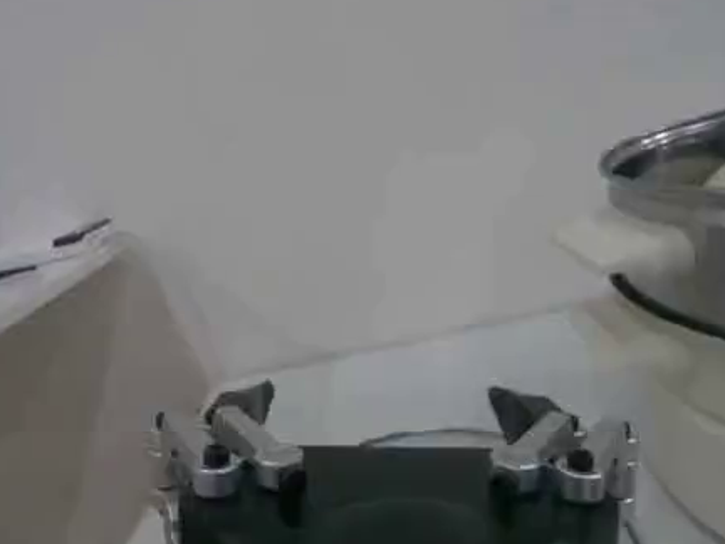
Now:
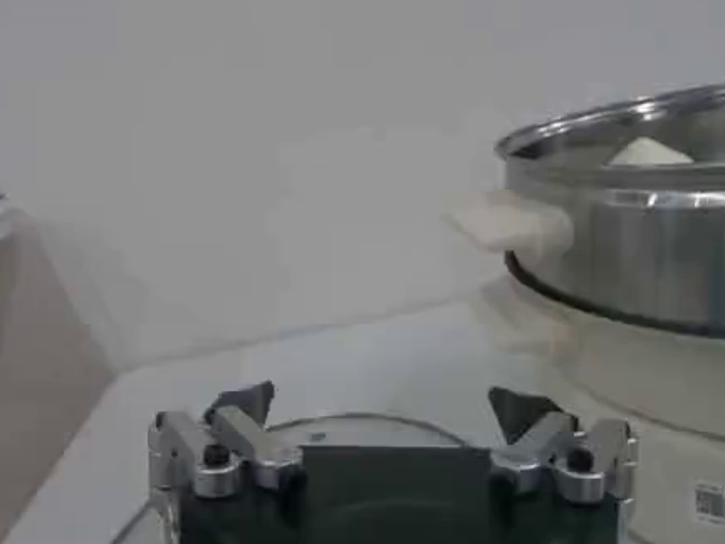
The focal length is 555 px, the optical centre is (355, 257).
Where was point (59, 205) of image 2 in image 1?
[162, 227]
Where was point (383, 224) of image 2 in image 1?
[469, 237]
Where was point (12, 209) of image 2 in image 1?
[118, 231]
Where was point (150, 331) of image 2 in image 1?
[245, 344]
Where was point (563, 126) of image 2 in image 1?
[667, 137]
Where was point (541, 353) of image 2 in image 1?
[653, 374]
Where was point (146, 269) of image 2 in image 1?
[241, 285]
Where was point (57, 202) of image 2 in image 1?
[161, 224]
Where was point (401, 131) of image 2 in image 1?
[487, 145]
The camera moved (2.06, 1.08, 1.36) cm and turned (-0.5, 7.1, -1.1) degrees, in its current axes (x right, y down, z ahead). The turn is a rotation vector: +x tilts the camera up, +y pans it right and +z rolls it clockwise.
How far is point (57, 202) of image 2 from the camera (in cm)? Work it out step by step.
Same point in image 1: (161, 224)
Lens distortion: small
Without the rotation = (161, 224) rotated by (0.5, -7.1, 1.1) degrees = (81, 213)
Parallax in x = 81 − 57 = 24 px
Pixels from centre = 81 − 355 = -274 px
Depth = (focal length × move right − pixels from centre × move ahead) / parallax = (555 × 2.06 − (-274) × 1.36) / 24 = (1143.3 − (-372.64)) / 24 = 1515.94 / 24 = 63.2 cm
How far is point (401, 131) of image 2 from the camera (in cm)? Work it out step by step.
Same point in image 1: (487, 145)
Lens distortion: small
Without the rotation = (487, 145) rotated by (0.5, -7.1, 1.1) degrees = (418, 144)
Parallax in x = 418 − 401 = 17 px
Pixels from centre = 418 − 355 = 63 px
Depth = (focal length × move right − pixels from centre × move ahead) / parallax = (555 × 2.06 − 63 × 1.36) / 17 = (1143.3 − 85.68) / 17 = 1057.62 / 17 = 62.2 cm
